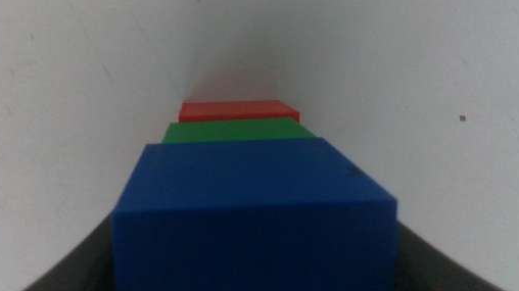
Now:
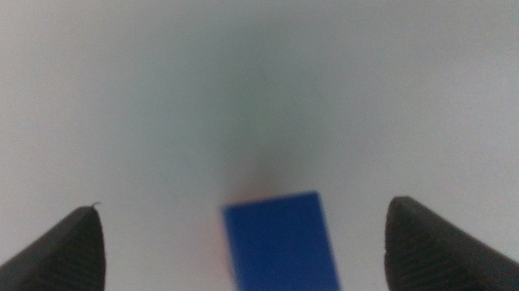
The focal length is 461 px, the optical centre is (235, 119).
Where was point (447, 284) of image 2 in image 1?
on the gripper
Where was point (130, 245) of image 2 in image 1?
[7, 122]
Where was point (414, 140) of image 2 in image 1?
[500, 5]
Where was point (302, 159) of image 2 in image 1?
[304, 16]
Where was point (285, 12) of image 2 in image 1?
out of view
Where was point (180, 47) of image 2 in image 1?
out of view
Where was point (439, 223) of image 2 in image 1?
on the gripper
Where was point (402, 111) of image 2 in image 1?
out of view
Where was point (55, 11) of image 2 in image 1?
out of view
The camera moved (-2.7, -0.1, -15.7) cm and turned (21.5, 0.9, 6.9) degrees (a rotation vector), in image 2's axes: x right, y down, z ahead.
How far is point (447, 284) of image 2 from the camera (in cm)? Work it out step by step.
Match in image 1: it moves with the camera, so can't triangulate
Depth ≈ 8.8 cm
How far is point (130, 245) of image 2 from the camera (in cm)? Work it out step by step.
Match in image 1: (7, 122)
Lens distortion: small
Corrected for the turn = (7, 122) rotated by (-21.5, -0.9, -6.9) degrees = (-10, 337)
Parallax in x = -10 - 130 = -140 px
Pixels from centre = -10 - 235 = -245 px
Depth = (focal length × move right - pixels from centre × move ahead) / parallax = (461 × (-2.7) - (-245) × (-15.7)) / (-140) = (-1244.7 - 3846.5) / (-140) = -5091.2 / (-140) = 36.4 cm
